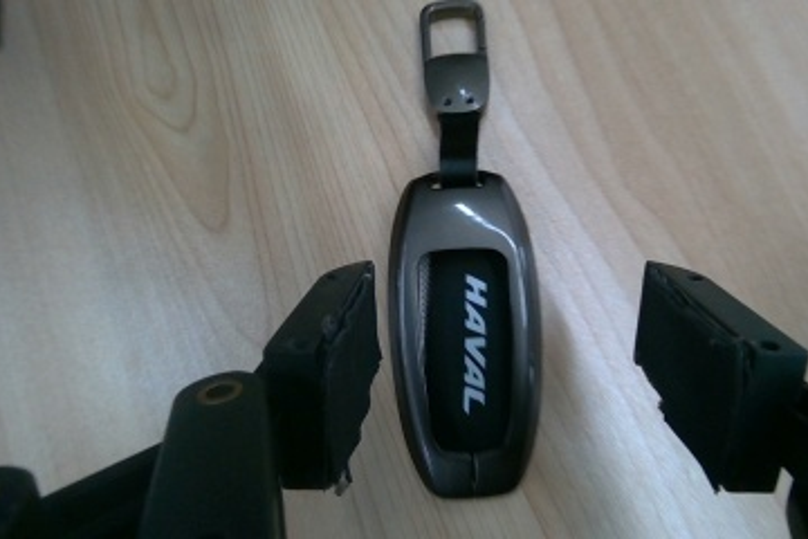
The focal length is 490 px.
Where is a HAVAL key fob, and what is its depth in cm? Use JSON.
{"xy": [465, 295], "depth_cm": 13.1}
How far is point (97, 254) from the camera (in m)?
0.150
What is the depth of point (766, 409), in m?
0.070
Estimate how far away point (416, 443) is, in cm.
12.7
